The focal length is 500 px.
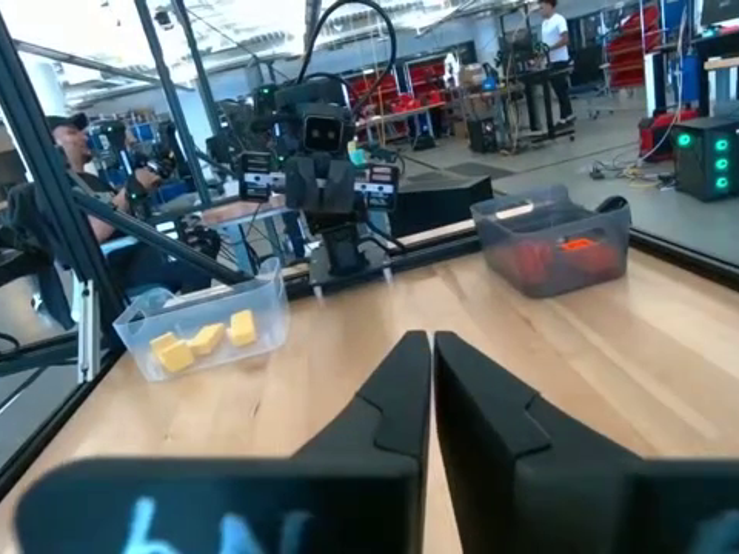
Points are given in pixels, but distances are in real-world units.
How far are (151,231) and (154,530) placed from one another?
0.739 m

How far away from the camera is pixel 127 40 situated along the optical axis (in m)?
4.442

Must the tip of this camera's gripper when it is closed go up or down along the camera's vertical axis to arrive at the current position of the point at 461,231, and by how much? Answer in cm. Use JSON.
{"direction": "up", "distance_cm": 9.1}

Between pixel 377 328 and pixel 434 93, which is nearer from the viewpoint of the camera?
pixel 377 328

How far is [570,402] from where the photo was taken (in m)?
0.374

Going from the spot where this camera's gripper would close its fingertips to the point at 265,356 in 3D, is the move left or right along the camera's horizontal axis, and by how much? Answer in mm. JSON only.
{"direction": "left", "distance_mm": 136}

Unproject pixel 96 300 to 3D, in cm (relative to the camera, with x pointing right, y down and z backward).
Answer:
(-39.1, 3.4, -71.6)

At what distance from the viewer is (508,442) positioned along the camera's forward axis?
63mm

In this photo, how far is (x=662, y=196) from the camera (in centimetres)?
340.0

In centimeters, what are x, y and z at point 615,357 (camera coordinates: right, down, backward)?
(20.9, 6.9, -41.5)

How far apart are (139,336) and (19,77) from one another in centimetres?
38.3

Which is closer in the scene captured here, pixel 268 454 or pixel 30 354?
pixel 268 454

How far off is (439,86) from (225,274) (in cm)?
508.5

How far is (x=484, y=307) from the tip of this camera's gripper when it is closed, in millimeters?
478

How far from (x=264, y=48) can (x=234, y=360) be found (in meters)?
4.486

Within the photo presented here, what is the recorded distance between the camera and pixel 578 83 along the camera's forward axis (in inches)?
206.92

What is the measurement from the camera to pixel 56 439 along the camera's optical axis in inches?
20.37

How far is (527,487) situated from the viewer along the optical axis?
55mm

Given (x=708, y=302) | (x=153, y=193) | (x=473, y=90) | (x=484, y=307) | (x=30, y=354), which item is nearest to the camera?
(x=708, y=302)

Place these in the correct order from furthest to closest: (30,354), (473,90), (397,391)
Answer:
(473,90), (30,354), (397,391)

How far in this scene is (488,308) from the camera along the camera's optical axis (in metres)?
0.565

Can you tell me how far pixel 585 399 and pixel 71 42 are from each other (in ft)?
17.091

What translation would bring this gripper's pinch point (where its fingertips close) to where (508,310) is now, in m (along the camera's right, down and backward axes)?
(0.142, 0.019, -0.438)

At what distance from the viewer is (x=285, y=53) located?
450.8 centimetres

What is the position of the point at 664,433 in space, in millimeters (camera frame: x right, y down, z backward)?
(195, 103, -321)

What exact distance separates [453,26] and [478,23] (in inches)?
9.97
